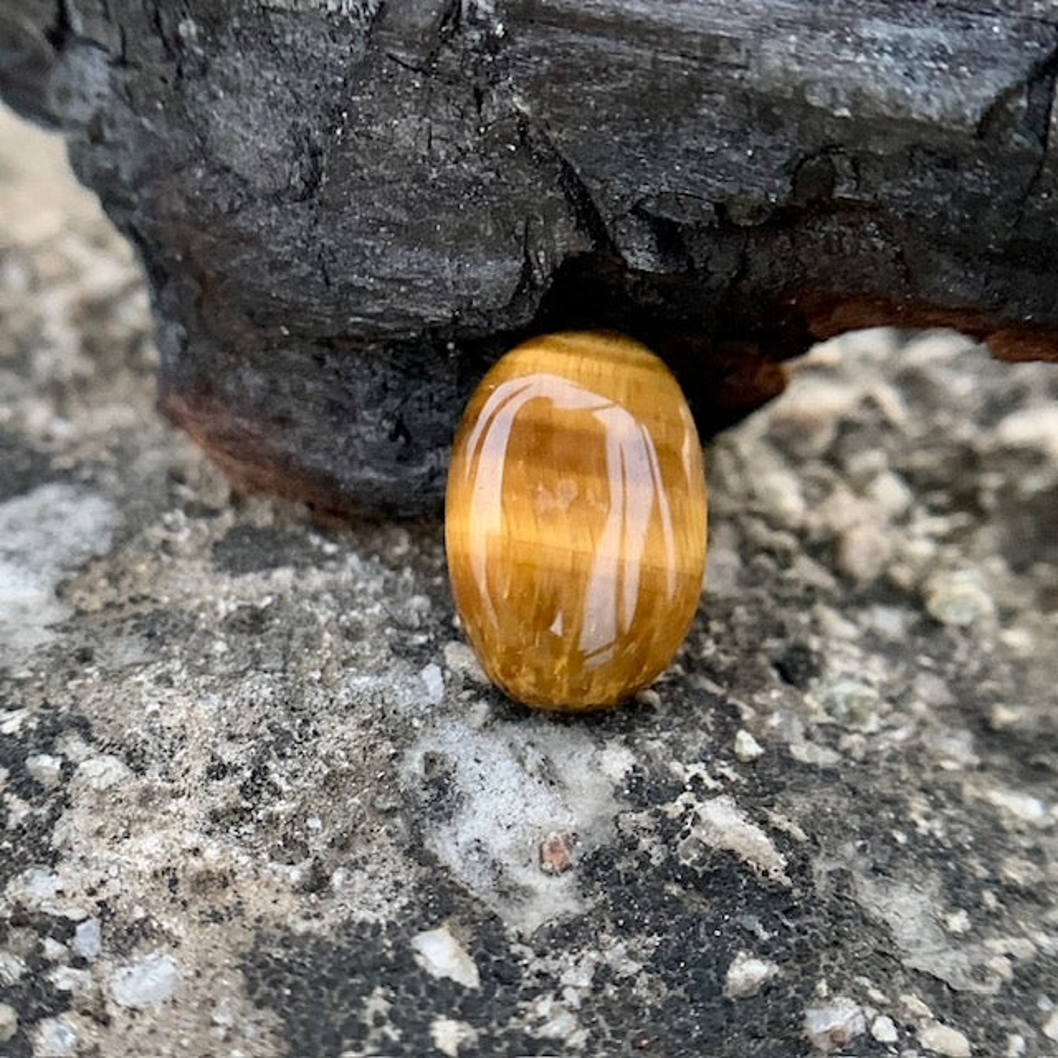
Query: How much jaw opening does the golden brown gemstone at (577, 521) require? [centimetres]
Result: Something like 1.2 centimetres.
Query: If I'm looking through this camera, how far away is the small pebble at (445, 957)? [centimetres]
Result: Roughly 8.8 centimetres from the viewpoint.
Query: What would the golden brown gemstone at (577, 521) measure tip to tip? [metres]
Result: 0.017 metres or so.
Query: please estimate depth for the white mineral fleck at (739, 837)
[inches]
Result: Somewhere near 3.7 inches.
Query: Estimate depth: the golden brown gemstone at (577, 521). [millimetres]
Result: Its depth is about 94 millimetres.
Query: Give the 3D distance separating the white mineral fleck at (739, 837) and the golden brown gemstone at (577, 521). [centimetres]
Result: My estimate is 1.6 centimetres.
